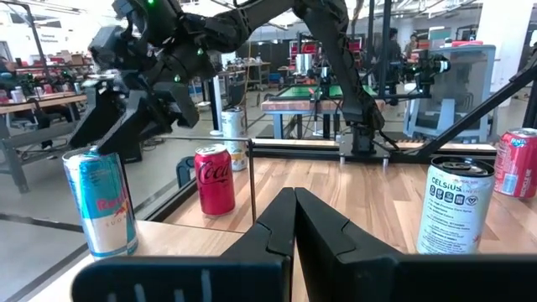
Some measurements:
Which half of a mirrored copy of this photo contains the blue energy-drink can near (94, 171), left or right?
[A] right
[B] left
[A]
Would 'it's to the left of the red can near (213, 158)' be a correct hint for locating the white can near (459, 188) in this photo?
[A] yes
[B] no
[B]
Does reaching the white can near (459, 188) with the camera take a longer move than reaching the red can near (213, 158)?
[A] no
[B] yes
[A]
Would a robot that believes the white can near (459, 188) is further right than the red can near (213, 158) in this view be mistaken?
[A] yes
[B] no
[B]
Of the statements the white can near (459, 188) is nearer or the red can near (213, 158) is nearer, regarding closeness to the lens, which one is an error?
[A] the red can is nearer
[B] the white can is nearer
[A]
